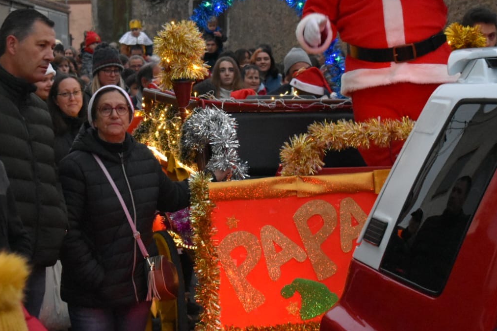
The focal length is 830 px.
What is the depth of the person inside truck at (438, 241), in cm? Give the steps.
Endpoints: (464, 175), (417, 285)
Real size ~ 31.1 cm
Size in pixels = sqrt((464 - 417)**2 + (285 - 175)**2) = 120 px
Distance from the camera = focal length * real size / size in pixels = 830 * 31.1 / 120 = 215.1 cm
